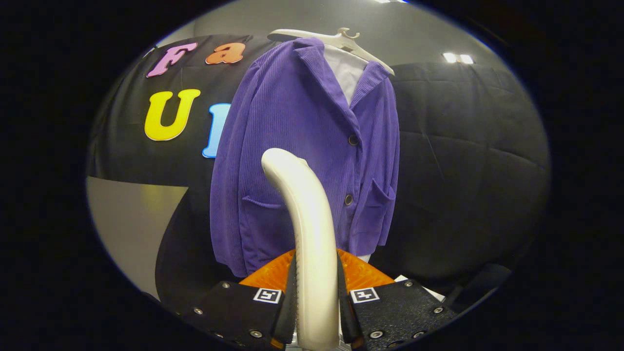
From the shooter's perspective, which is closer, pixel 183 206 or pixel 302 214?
pixel 302 214

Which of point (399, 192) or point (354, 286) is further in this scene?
point (399, 192)

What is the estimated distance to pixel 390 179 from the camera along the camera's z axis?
0.346 metres

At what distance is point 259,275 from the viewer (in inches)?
3.32

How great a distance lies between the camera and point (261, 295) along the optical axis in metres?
0.058

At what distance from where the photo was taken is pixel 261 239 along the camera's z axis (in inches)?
9.16

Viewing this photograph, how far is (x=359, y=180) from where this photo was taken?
0.945 feet

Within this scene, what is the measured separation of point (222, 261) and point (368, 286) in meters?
0.307

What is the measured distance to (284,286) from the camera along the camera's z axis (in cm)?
7.6

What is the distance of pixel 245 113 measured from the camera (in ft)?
0.641

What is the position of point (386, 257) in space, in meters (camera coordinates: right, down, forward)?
(0.374, 0.467, 0.709)

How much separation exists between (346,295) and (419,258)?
30.17 inches

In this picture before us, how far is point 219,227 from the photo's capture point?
231mm

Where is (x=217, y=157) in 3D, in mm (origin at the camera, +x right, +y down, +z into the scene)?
(-160, -45, 220)

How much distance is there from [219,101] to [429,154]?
1016 millimetres

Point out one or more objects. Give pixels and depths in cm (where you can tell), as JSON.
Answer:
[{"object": "small square black-and-white marker", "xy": [267, 295], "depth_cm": 5.9}, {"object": "patch pocket", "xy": [380, 195], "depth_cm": 30.8}, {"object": "white hanger", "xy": [336, 38]}, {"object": "garment steamer", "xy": [305, 220], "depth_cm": 11.0}, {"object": "purple corduroy jacket", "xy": [302, 146], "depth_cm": 24.3}]

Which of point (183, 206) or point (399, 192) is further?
point (399, 192)

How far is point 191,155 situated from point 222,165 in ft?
1.830
